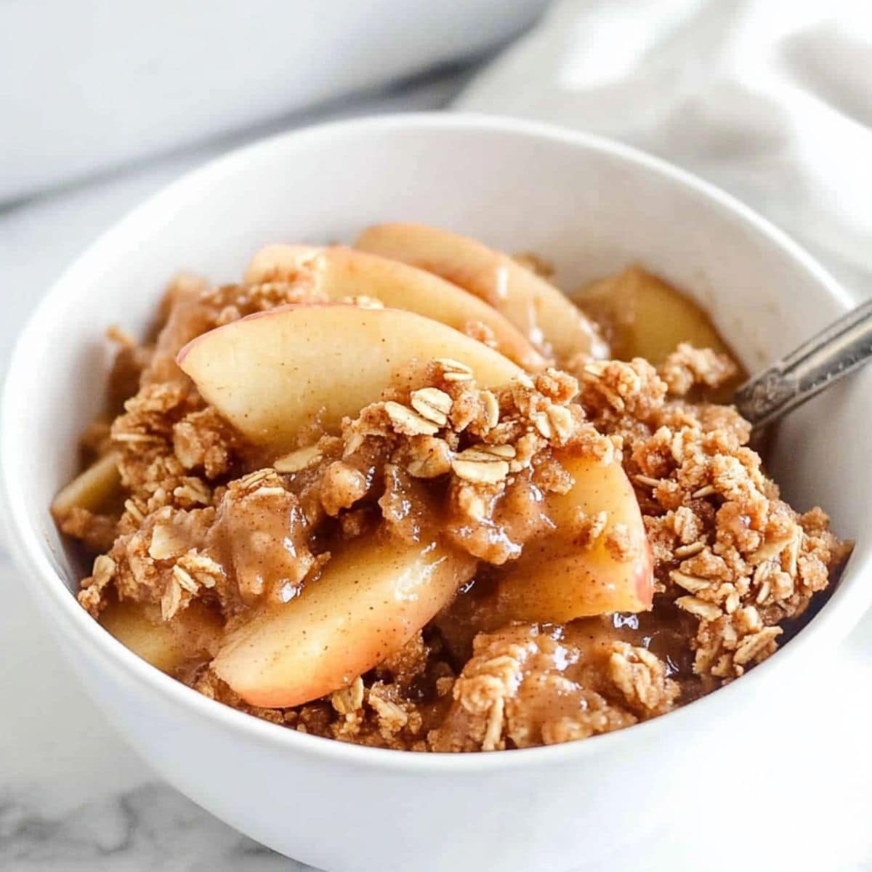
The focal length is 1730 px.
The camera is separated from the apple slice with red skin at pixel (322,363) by 307 millimeters.
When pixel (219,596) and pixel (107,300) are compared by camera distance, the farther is pixel (107,300).
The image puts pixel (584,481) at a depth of 289 millimeters.
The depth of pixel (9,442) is 315 millimeters.
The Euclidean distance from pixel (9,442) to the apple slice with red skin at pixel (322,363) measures 60 millimeters.
